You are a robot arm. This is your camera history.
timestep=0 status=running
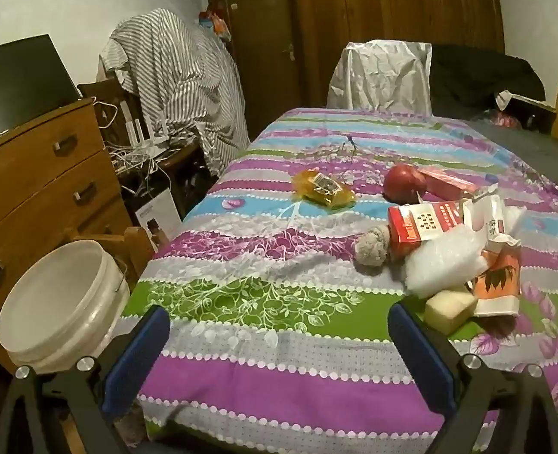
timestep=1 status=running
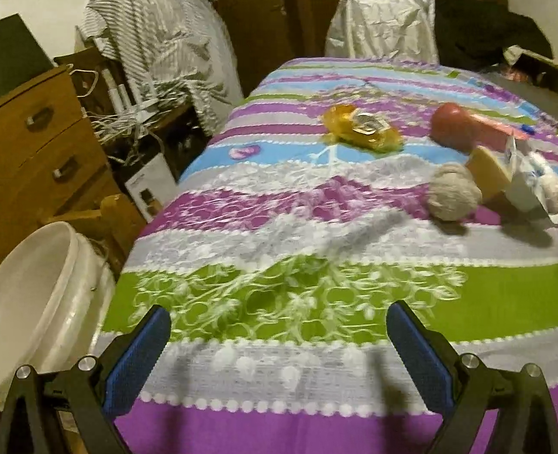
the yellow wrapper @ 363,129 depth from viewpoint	30.4 cm.
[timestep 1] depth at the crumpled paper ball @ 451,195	17.9 cm.
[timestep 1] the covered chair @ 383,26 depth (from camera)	114.5 cm.
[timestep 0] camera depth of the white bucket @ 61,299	37.0 cm.
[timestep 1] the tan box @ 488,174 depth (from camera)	18.9 cm.
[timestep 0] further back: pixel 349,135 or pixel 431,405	Pixel 349,135.
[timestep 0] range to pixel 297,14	168.9 cm.
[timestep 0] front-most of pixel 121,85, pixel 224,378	Pixel 224,378.
